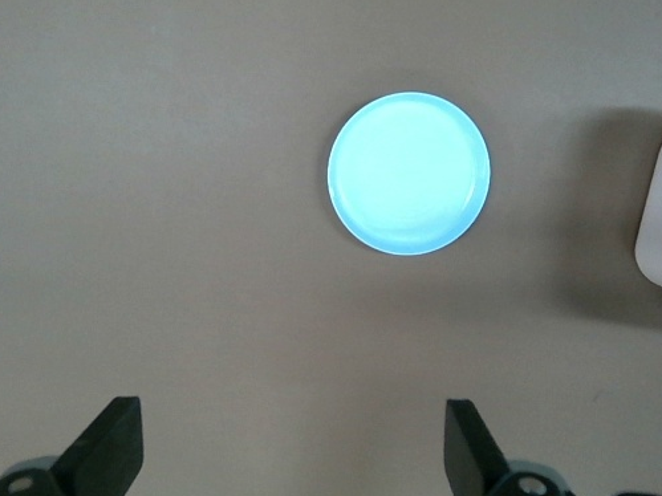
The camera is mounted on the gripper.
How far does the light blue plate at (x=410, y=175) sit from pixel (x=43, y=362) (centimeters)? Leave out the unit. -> 51.1
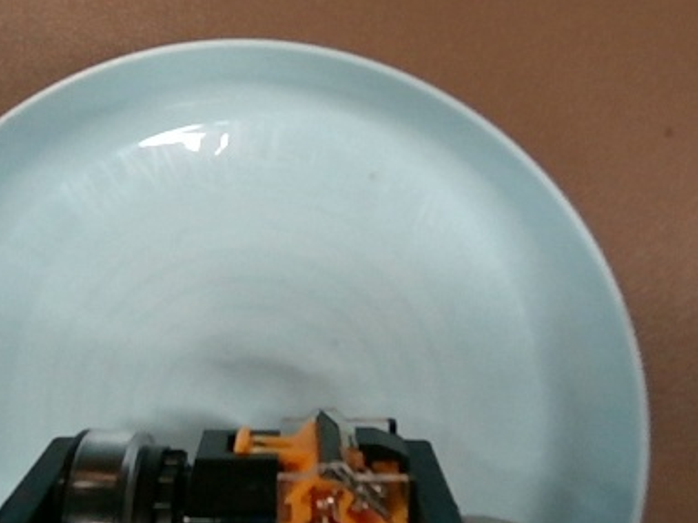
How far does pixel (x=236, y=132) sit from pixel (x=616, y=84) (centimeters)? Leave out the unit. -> 9.6
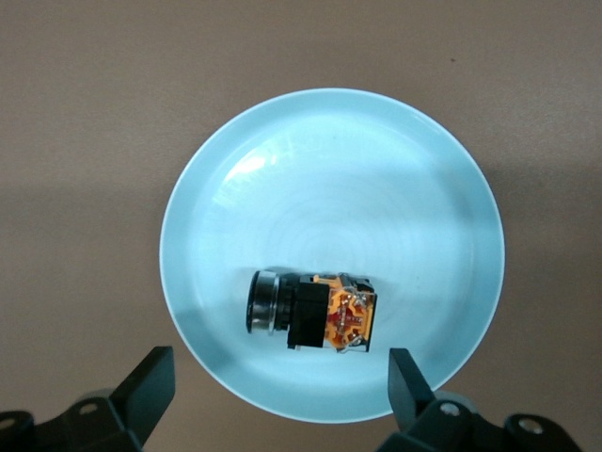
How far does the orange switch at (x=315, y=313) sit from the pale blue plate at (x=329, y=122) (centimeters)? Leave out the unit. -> 10.2
